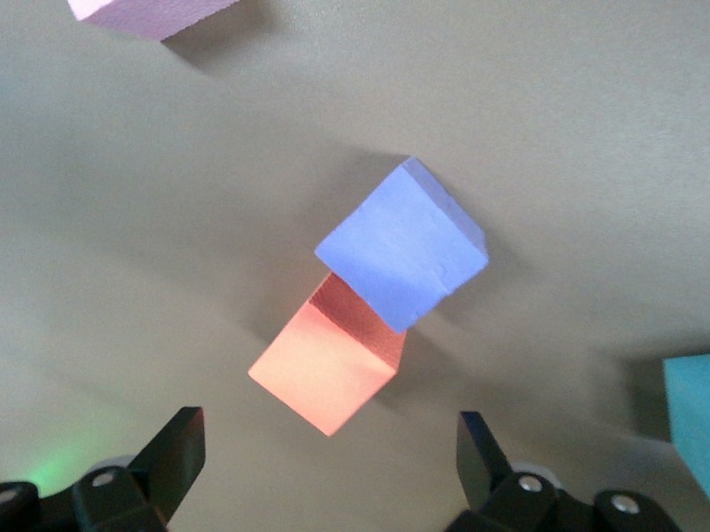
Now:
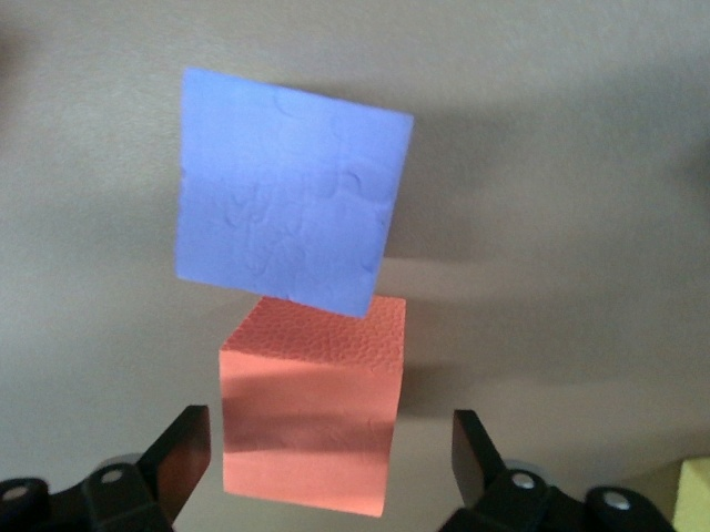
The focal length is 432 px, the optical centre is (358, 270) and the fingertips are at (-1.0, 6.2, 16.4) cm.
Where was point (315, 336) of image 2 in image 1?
[356, 321]
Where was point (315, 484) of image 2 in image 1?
[305, 399]
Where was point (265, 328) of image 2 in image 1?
[330, 299]
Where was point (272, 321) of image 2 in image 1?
[334, 296]
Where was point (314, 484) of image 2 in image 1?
[304, 399]
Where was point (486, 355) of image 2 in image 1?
[432, 383]
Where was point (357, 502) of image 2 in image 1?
[322, 422]
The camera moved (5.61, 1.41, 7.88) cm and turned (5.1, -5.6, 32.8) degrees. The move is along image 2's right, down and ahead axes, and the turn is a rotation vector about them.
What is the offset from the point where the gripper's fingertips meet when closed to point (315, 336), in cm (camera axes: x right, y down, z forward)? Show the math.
In image 1: (356, 321)
Lens distortion: small
Without the rotation = (356, 321) rotated by (-5.1, 5.6, -32.8) degrees = (436, 340)
Shift in x = 436 - 315 = 121 px
Pixels from centre = 436 - 358 = 78 px
Depth = (focal length * move right - pixels from centre * move ahead) / shift = (432 * 5.61 - 78 * 7.88) / 121 = (2423.52 - 614.64) / 121 = 1808.88 / 121 = 14.9 cm
Right of the camera = (x - centre x) * depth / focal length = (315 - 358) * 14.9 / 432 = -1.5 cm
Down from the camera = (y - centre y) * depth / focal length = (336 - 270) * 14.9 / 432 = 2.3 cm
From the fingertips = (right, down, depth) - fingertips = (-1.5, 2.3, 14.9) - (-1.0, 6.2, 16.4) = (-0.5, -3.9, -1.5) cm
If I closed now, would that point be between the fingertips? no
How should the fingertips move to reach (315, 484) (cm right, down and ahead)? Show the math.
In image 1: (305, 399)
Lens distortion: small
Without the rotation = (305, 399) rotated by (-5.1, 5.6, -32.8) degrees = (436, 437)
Shift in x = 436 - 315 = 121 px
Pixels from centre = 436 - 358 = 78 px
Depth = (focal length * move right - pixels from centre * move ahead) / shift = (432 * 5.61 - 78 * 7.88) / 121 = (2423.52 - 614.64) / 121 = 1808.88 / 121 = 14.9 cm
Right of the camera = (x - centre x) * depth / focal length = (315 - 358) * 14.9 / 432 = -1.5 cm
Down from the camera = (y - centre y) * depth / focal length = (484 - 270) * 14.9 / 432 = 7.4 cm
From the fingertips = (right, down, depth) - fingertips = (-1.5, 7.4, 14.9) - (-1.0, 6.2, 16.4) = (-0.5, 1.2, -1.5) cm
If I closed now, would that point be between the fingertips? maybe
